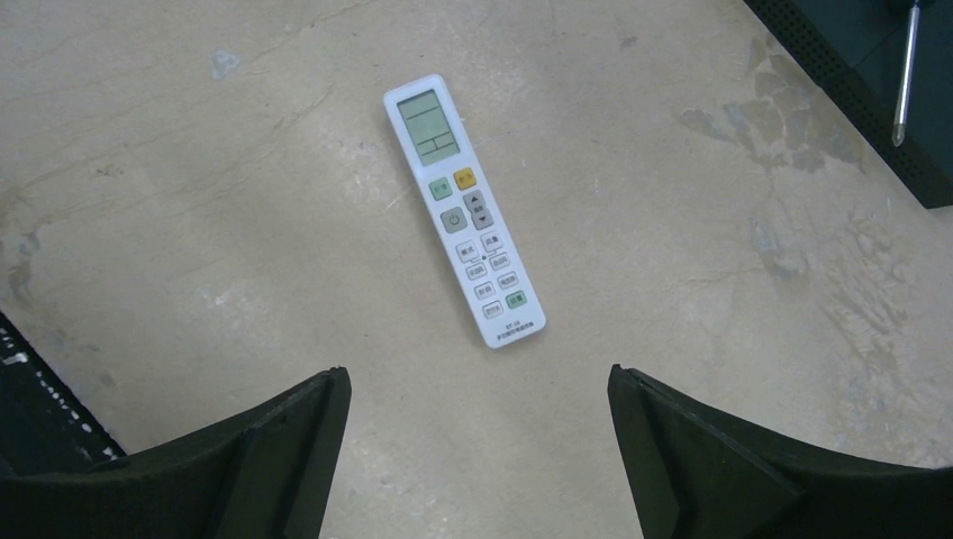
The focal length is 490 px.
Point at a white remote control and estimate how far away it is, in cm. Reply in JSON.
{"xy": [421, 111], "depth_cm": 26.1}
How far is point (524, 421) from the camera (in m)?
0.278
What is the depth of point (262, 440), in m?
0.088
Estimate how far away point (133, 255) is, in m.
0.268
